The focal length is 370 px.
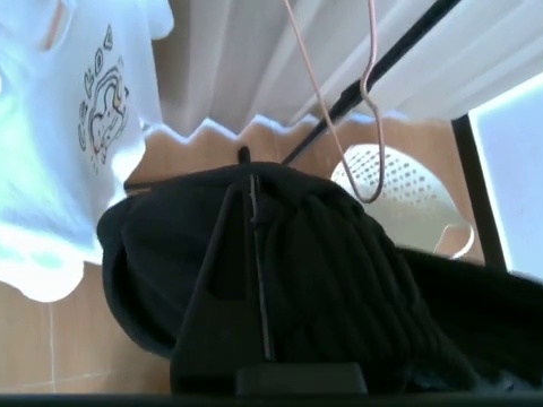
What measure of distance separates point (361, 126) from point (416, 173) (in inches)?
16.91

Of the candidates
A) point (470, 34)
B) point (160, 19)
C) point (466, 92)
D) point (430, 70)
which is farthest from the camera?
point (466, 92)

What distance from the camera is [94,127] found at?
52.1 centimetres

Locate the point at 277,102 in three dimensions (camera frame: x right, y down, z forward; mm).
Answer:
(20, -360, 1319)

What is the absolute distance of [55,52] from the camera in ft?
1.13

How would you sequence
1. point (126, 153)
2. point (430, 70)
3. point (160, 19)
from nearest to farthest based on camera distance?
point (160, 19)
point (126, 153)
point (430, 70)

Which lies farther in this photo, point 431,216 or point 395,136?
point 395,136

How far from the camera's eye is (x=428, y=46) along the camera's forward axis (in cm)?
104.9

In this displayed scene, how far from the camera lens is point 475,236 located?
163.7 centimetres

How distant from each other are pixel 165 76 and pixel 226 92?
0.872 ft

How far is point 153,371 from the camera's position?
1176mm

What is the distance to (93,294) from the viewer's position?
117.2 centimetres

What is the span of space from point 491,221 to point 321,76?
99.6 cm

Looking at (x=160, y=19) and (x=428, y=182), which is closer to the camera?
(x=160, y=19)

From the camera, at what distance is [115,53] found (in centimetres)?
51.6

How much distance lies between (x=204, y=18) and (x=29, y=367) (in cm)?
113.0

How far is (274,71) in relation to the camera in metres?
1.05

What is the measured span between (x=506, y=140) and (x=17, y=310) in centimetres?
185.3

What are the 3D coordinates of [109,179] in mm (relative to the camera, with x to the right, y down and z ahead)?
(-299, -45, 657)

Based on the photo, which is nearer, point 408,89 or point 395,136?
point 408,89

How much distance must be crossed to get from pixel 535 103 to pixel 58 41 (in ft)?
5.12

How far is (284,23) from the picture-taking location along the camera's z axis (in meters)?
0.82

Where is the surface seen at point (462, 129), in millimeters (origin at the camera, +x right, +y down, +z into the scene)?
(833, -326, 1690)
